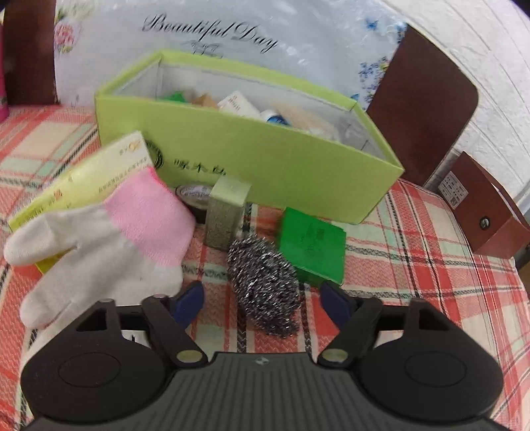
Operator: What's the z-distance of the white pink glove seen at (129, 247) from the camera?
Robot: About 0.141 meters
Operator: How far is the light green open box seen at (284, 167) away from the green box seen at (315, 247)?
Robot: About 0.071 meters
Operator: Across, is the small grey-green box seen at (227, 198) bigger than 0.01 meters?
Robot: Yes
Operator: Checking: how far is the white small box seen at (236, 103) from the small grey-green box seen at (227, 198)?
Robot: About 0.154 meters
